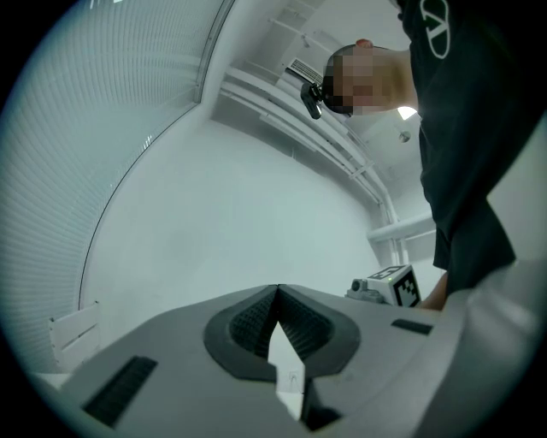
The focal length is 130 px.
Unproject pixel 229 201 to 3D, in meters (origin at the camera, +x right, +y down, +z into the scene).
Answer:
(-0.358, -0.145, 0.981)

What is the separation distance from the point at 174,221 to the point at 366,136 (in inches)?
101.74

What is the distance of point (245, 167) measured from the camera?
1168mm

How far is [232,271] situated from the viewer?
82.4 centimetres

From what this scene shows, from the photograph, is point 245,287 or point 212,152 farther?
point 212,152

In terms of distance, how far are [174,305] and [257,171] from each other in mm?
1263

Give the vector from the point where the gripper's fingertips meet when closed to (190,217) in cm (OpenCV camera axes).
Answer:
(-59.2, -6.7, 68.7)

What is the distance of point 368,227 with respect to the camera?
2011mm

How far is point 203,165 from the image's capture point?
3.162 ft

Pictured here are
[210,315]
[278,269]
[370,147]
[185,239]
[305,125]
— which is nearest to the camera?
[210,315]

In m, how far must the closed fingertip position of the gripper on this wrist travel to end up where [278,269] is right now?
0.95

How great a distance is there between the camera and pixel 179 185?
815 millimetres

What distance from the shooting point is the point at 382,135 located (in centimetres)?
150.9

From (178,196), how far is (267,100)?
1.27 meters

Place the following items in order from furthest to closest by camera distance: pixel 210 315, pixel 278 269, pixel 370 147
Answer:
pixel 370 147 > pixel 278 269 > pixel 210 315

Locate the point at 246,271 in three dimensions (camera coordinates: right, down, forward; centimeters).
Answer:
(-20.1, 37.1, 87.0)

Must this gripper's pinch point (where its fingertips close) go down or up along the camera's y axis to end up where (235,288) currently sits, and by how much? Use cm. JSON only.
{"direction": "down", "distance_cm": 41.7}

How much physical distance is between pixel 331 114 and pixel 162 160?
1.73 meters

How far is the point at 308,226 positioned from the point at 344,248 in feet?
2.07

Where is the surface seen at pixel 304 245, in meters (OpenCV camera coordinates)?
(0.285, 0.250, 1.193)

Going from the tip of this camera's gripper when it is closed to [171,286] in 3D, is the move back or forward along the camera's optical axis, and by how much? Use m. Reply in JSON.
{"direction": "forward", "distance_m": 0.495}

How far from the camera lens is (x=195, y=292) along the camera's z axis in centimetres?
66.5

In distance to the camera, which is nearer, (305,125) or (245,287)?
(245,287)

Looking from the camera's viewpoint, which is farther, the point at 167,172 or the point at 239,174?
the point at 239,174

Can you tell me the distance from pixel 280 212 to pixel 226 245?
57.1cm

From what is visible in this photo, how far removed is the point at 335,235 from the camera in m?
1.46

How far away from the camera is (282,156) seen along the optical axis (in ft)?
4.85
